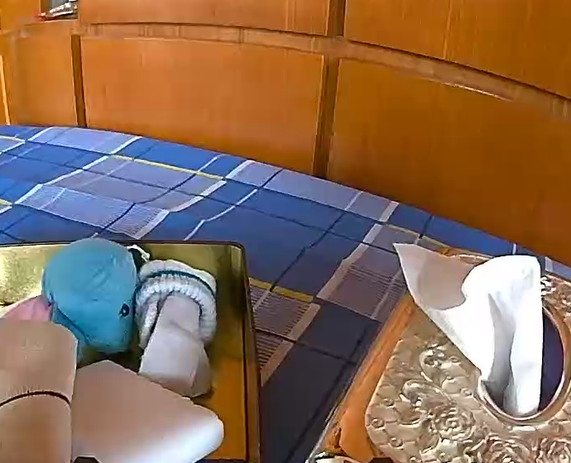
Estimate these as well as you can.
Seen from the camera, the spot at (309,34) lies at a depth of 54.4 centimeters.
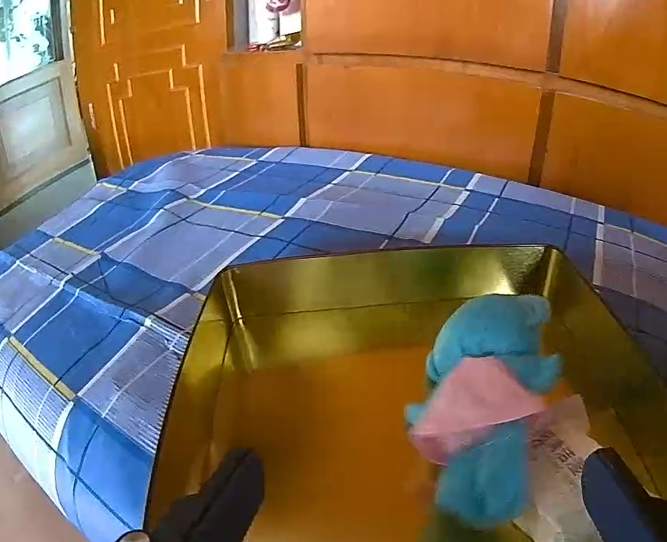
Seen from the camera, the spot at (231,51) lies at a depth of 75.8 centimeters.
